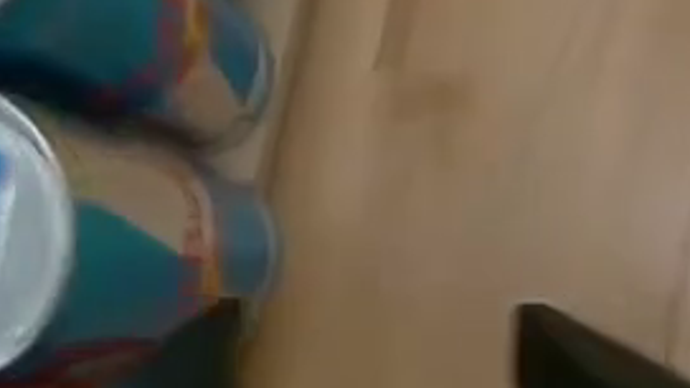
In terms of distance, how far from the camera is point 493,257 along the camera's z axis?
294 mm

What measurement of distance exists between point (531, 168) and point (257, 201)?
99 millimetres

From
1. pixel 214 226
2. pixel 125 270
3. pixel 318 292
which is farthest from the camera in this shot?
pixel 318 292

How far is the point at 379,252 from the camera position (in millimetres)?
304

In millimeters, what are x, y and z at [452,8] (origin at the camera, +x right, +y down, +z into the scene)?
(39, -68, 305)

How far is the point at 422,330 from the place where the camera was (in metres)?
0.30

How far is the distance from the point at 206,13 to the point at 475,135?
12.3 cm

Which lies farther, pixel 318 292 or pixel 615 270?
pixel 318 292

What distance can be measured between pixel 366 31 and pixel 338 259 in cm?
8.7

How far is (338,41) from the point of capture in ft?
1.03

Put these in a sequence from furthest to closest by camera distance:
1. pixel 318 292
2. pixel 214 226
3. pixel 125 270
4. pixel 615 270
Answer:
pixel 318 292 > pixel 615 270 > pixel 214 226 > pixel 125 270

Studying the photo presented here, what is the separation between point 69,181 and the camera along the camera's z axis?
13.9cm

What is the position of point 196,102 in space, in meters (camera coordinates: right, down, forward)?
(-0.040, -0.025, 0.220)

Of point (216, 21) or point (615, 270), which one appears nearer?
point (216, 21)

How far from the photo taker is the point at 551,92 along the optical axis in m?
0.29

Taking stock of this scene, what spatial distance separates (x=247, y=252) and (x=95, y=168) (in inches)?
3.50

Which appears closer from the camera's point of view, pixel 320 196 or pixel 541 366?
pixel 541 366

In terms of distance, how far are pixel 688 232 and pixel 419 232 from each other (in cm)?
9.0

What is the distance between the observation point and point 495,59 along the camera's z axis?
0.30m

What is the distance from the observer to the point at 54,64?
16.4cm

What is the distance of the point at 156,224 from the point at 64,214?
3.7cm

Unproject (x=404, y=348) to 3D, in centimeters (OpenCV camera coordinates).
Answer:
(2.1, 5.6, 29.9)

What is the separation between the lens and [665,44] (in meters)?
0.29
